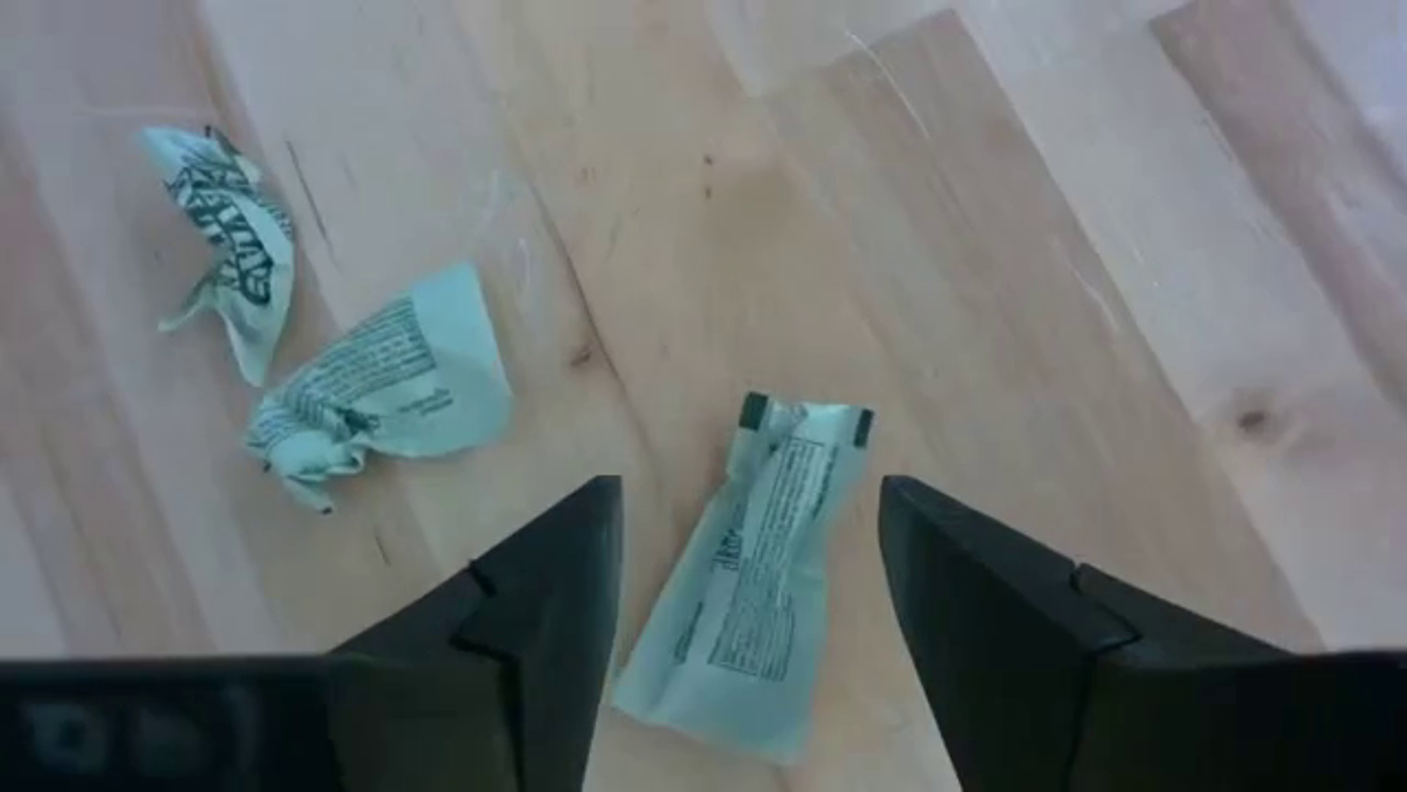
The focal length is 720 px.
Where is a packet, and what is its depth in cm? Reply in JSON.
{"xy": [715, 680], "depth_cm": 11.9}
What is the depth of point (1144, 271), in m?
0.127
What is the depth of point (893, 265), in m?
0.130
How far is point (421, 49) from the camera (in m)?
0.140
